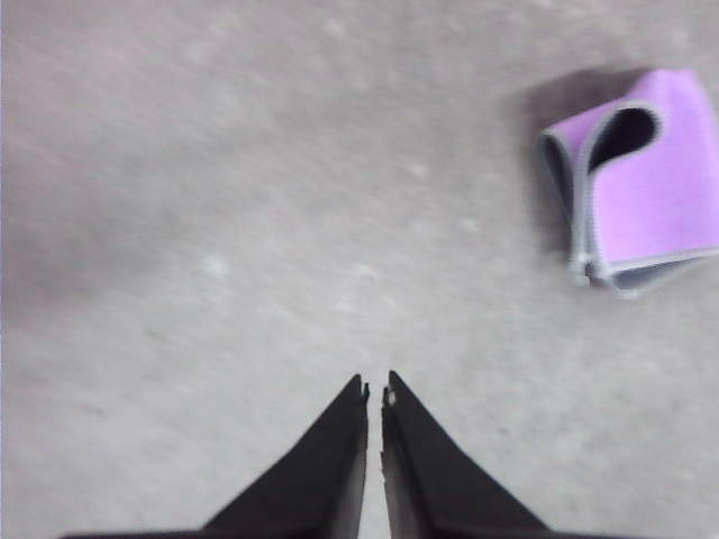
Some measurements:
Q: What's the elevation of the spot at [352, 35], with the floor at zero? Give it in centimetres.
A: 0.0 centimeters
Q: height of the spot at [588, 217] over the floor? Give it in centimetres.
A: 1.9 centimeters
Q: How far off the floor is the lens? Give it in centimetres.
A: 27.2 centimeters
